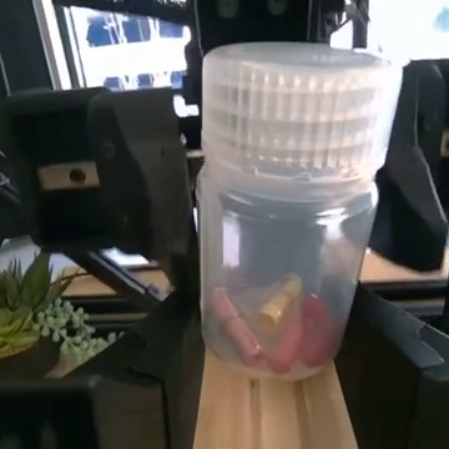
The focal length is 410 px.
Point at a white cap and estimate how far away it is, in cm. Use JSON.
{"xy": [299, 97], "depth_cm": 6.6}
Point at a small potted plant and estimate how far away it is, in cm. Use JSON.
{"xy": [23, 328], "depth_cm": 40.2}
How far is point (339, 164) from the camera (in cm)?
7.1
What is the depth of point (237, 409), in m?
0.373
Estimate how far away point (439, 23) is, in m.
3.012
